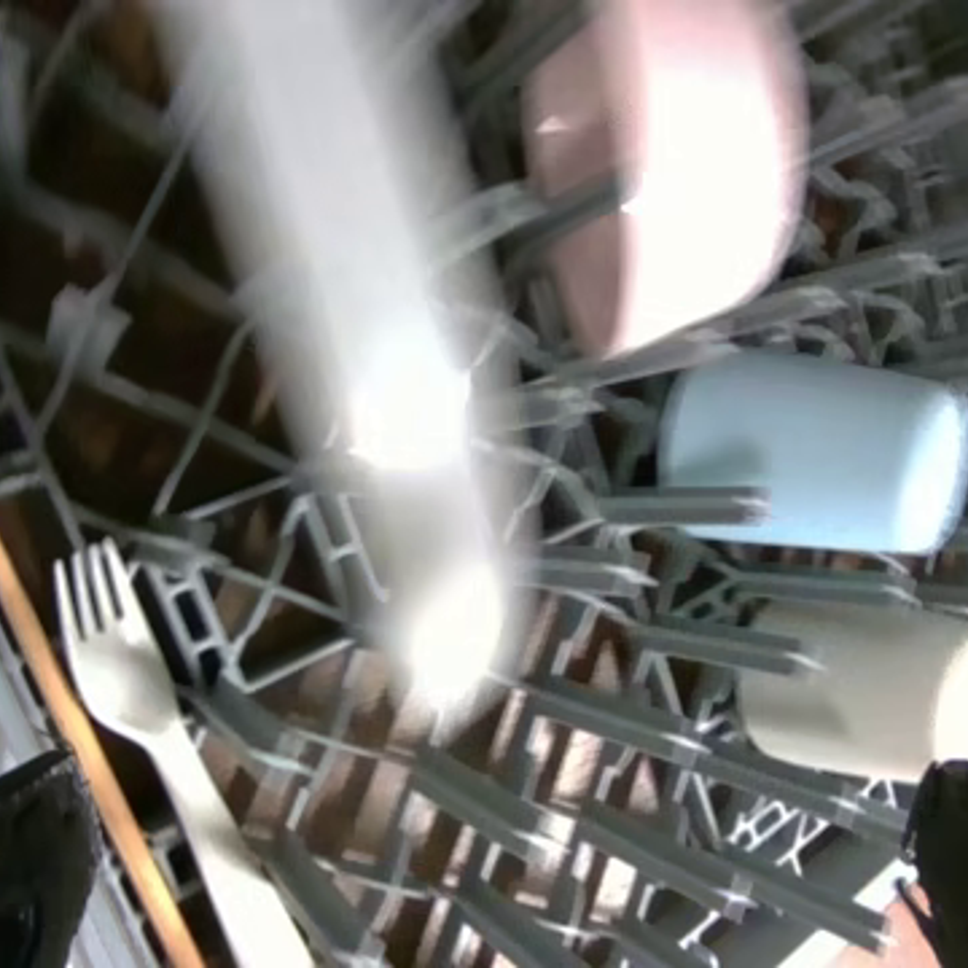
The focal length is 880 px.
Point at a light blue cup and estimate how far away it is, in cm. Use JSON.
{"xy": [813, 461], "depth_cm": 28.4}
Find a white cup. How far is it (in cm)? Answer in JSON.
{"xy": [877, 692], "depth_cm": 30.6}
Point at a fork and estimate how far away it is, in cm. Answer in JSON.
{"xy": [151, 713], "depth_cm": 24.0}
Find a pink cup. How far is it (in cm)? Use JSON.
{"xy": [670, 149], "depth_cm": 21.2}
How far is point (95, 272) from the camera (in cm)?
25.0
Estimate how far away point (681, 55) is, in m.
0.21
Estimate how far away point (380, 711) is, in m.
0.30
